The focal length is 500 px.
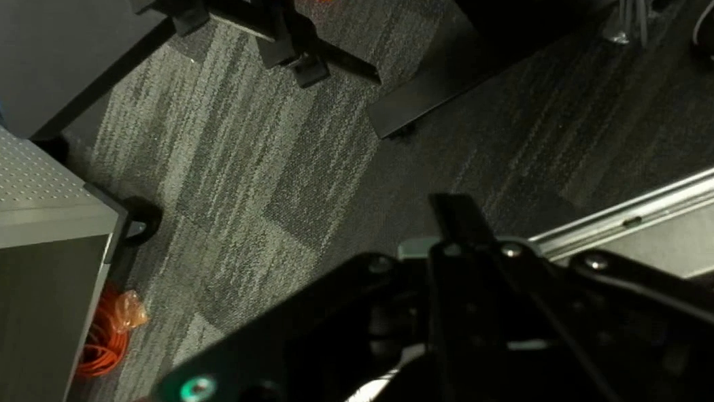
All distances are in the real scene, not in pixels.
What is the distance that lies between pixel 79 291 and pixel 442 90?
3.769ft

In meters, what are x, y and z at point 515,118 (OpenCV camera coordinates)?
(0.323, -0.169, 1.010)

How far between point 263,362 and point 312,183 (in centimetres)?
115.7

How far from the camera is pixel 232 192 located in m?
1.352

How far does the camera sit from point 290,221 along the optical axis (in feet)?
4.176

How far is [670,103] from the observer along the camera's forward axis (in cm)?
88.2

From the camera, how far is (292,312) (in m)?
0.101

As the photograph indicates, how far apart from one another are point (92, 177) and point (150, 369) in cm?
62.3

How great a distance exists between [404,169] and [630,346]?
104.9cm

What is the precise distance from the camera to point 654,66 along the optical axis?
35.23 inches

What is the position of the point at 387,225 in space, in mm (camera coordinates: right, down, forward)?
(72, 57, 1153)

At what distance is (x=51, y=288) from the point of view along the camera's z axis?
4.562 ft

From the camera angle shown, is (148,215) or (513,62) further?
(148,215)

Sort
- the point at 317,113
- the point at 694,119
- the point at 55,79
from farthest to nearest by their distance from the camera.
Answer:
the point at 317,113 → the point at 694,119 → the point at 55,79

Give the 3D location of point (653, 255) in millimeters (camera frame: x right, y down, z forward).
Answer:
(124, 23, 203)

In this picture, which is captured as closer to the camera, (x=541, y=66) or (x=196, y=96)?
(x=541, y=66)

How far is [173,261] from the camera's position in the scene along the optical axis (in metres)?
1.451

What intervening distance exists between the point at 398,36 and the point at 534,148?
1.264ft

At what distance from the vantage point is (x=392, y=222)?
3.763 feet

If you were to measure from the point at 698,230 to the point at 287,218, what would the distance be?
3.696ft

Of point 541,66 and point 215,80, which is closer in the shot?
point 541,66

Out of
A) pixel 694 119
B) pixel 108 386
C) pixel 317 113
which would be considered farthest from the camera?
pixel 108 386

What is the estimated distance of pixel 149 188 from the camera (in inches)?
58.79
